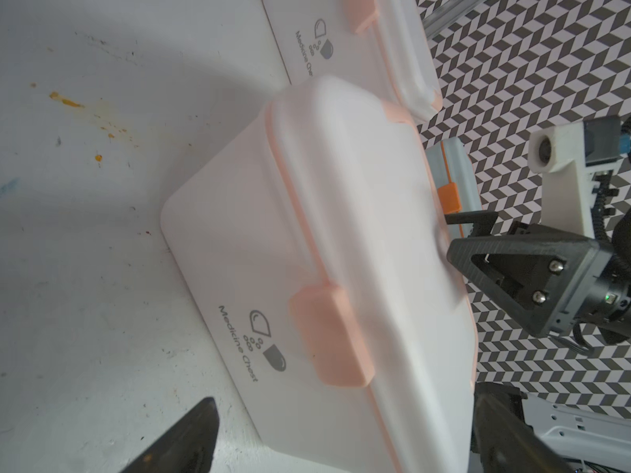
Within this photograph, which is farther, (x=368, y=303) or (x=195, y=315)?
(x=195, y=315)

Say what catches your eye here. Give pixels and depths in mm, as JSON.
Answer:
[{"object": "peach latch", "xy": [331, 336], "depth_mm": 122}]

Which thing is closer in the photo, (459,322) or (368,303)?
(368,303)

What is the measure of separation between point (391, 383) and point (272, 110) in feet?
0.41

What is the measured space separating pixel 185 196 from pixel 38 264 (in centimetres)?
8.0

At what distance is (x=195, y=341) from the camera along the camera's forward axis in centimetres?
19.7

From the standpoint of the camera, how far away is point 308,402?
0.521 ft

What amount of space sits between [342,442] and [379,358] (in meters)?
0.07

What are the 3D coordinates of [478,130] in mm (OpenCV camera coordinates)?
(397, -240, 635)

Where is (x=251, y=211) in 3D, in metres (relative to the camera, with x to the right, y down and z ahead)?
(-0.031, -0.011, 0.134)

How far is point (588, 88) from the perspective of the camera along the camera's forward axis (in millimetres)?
511

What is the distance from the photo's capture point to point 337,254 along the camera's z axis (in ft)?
0.37

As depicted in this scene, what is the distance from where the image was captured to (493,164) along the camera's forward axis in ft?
2.04

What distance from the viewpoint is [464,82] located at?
0.65 meters

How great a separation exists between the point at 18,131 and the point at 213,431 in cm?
18.8

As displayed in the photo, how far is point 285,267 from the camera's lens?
0.431 feet

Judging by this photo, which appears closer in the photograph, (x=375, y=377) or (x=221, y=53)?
(x=375, y=377)

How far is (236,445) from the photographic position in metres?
0.20
